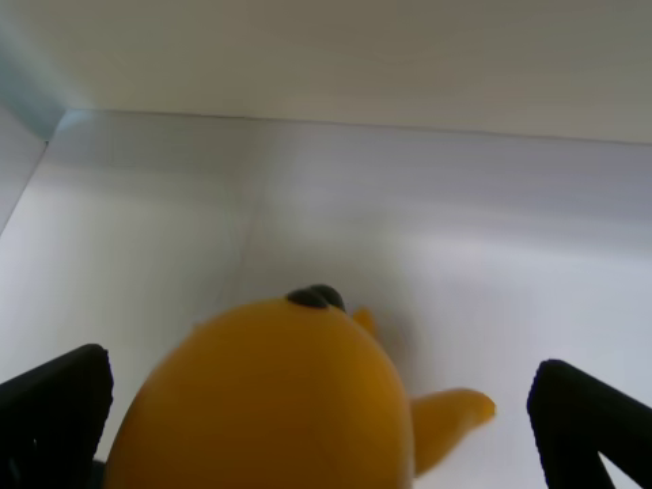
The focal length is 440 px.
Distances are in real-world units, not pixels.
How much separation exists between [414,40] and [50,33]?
7.57 inches

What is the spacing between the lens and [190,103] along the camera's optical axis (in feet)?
0.85

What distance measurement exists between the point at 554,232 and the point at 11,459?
0.21 meters

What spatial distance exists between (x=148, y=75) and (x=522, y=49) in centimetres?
19.1

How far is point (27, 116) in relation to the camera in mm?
262

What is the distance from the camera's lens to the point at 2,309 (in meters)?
0.23

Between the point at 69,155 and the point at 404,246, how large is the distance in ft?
0.71

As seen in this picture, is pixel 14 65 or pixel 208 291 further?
pixel 14 65

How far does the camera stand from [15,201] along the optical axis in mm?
262

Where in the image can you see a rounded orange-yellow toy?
[269,394]

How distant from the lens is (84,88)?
26.6cm

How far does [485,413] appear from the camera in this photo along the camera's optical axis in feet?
0.58

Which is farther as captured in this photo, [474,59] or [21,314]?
[21,314]

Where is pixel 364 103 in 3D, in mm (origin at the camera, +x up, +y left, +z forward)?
(73, -20, 231)

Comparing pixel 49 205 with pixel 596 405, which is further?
pixel 49 205

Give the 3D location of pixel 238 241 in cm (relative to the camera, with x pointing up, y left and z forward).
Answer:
(0.2, 4.6, 23.0)

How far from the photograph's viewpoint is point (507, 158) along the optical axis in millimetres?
227

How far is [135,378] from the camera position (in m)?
0.21
